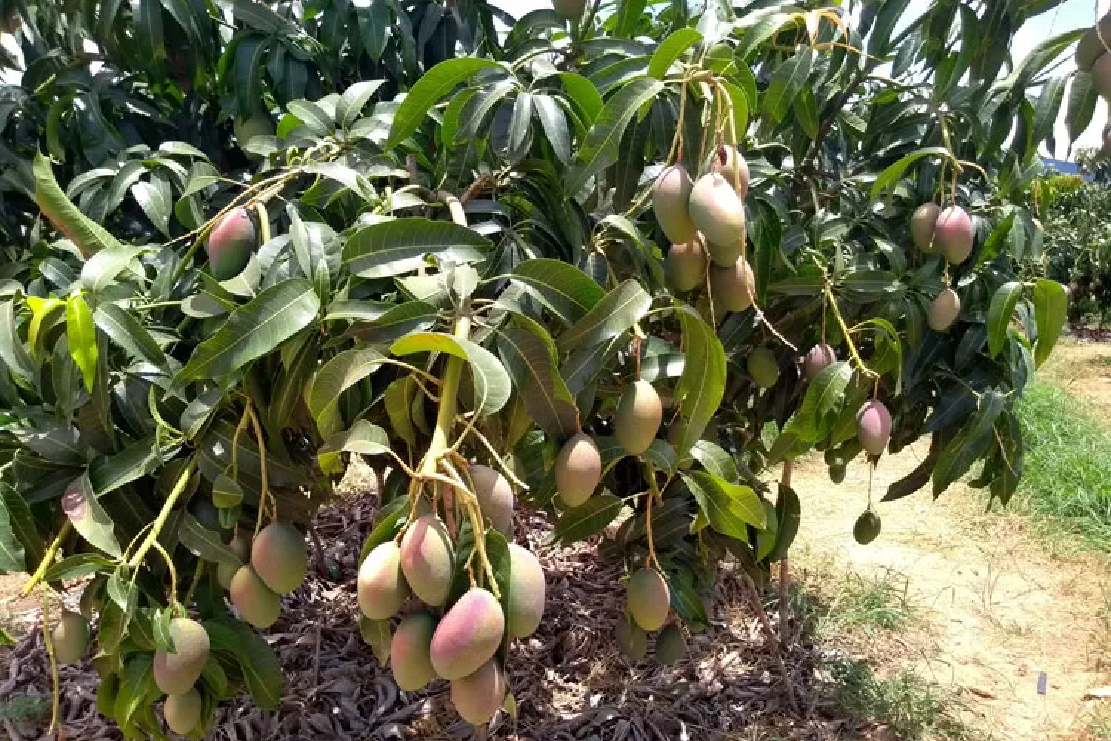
What's the minimum gripper opening that fits around the cluster of mangoes at column 461, row 620?
(A) 0.10 m
(B) 0.19 m
(C) 0.63 m
(D) 0.35 m
Answer: (B)
how long the red-blushed mango at column 525, row 593 is?
(A) 0.09 m
(B) 0.06 m
Answer: (A)
How wide should I open the fingers to get around the green leaf at column 698, row 377?
(A) 0.09 m
(B) 0.06 m
(C) 0.04 m
Answer: (B)
Please compute the straight-line distance between the red-blushed mango at column 525, row 593 and the fruit stalk at column 165, row 513.
(A) 0.34 m
(B) 0.55 m
Answer: (B)
